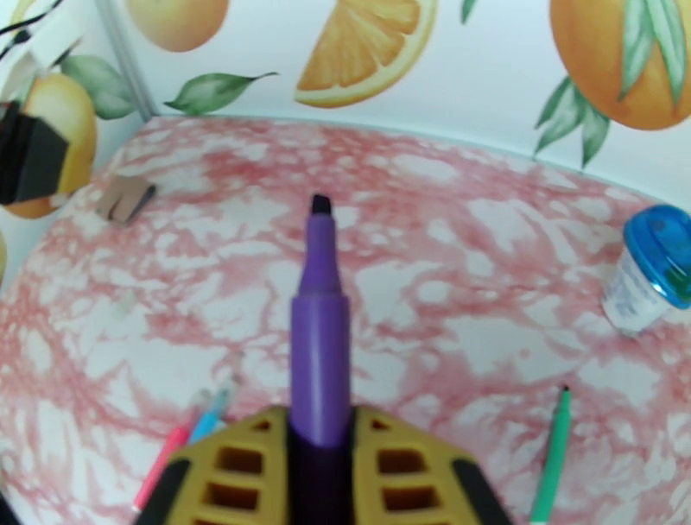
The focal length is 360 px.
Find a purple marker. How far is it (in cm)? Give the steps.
Pixel: (320, 316)
Opposite edges: (291, 360), (349, 360)
Span in the image = 349 - 291 = 58 px
Real span ≈ 1.3 cm
Depth = focal length × real span / span in the image = 360 × 1.3 / 58 = 8.1 cm
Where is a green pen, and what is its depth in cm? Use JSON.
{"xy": [545, 496], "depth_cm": 17.3}
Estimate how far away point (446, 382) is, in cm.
26.2
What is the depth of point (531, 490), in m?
0.188
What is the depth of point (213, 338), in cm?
32.0
